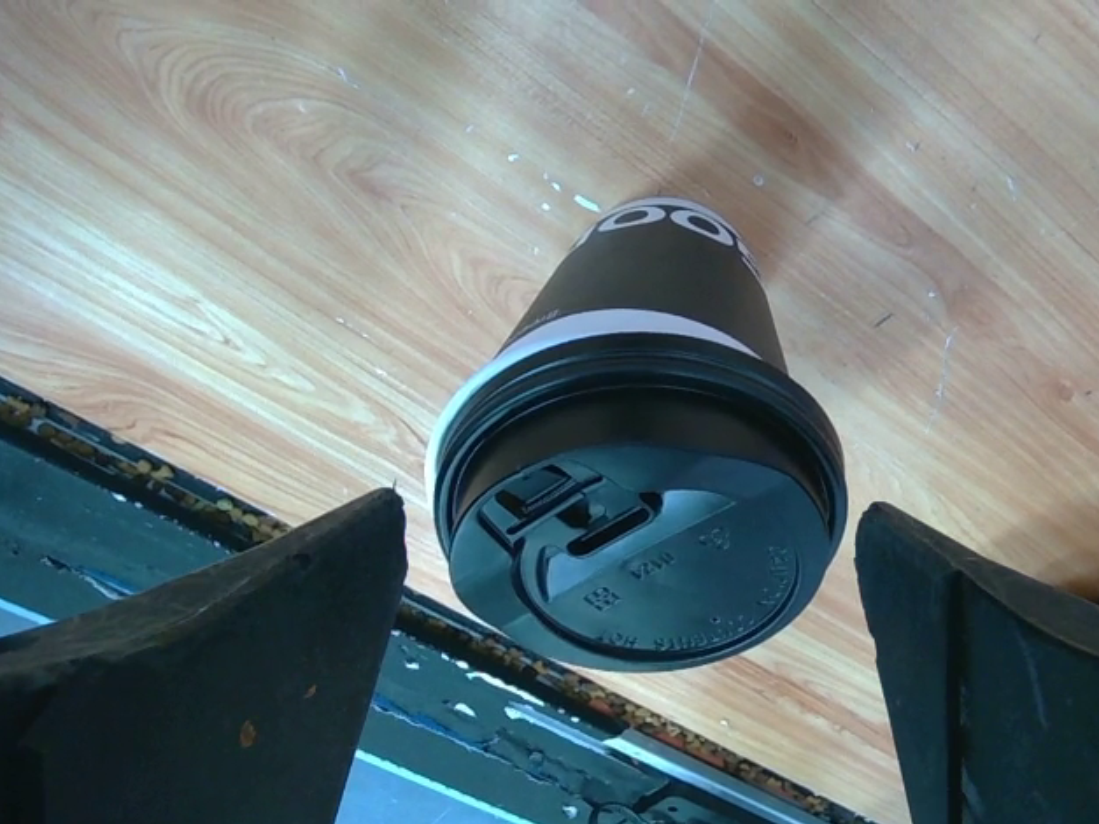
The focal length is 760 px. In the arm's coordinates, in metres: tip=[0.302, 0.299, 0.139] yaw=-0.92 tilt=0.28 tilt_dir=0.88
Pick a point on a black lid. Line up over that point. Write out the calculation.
Black lid: pixel (644, 535)
Going straight down, the gripper lands at: (628, 507)
Offset right in the picture ≈ 0.003 m
Offset up in the picture ≈ -0.002 m
Picture right, in the arm's axes = (cos(yaw), sin(yaw)) = (cos(-0.92), sin(-0.92)) = (0.606, -0.796)
Picture up, in the arm's axes = (-sin(yaw), cos(yaw)) = (0.796, 0.606)
Move = offset right × picture right + offset up × picture up = 0.003 × (0.606, -0.796) + (-0.002) × (0.796, 0.606) = (0.000, -0.004) m
Target = tip + move = (0.302, 0.299) + (0.000, -0.004) = (0.302, 0.295) m
Distance to move = √(0.000² + (-0.004)²) = 0.004 m
Lined up already (within 0.02 m)? 0.004 < 0.02, so yes
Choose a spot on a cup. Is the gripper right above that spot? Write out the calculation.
Cup: pixel (651, 305)
Going straight down, the gripper lands at: (628, 507)
Offset right in the picture ≈ 0.003 m
Offset up in the picture ≈ 0.032 m
Picture right, in the arm's axes = (cos(yaw), sin(yaw)) = (cos(-0.92), sin(-0.92)) = (0.606, -0.796)
Picture up, in the arm's axes = (-sin(yaw), cos(yaw)) = (0.796, 0.606)
Move = offset right × picture right + offset up × picture up = 0.003 × (0.606, -0.796) + 0.032 × (0.796, 0.606) = (0.027, 0.017) m
Target = tip + move = (0.302, 0.299) + (0.027, 0.017) = (0.329, 0.316) m
Distance to move = √(0.027² + 0.017²) = 0.032 m
Lined up (within 0.02 m)? 0.032 ≥ 0.02, so no
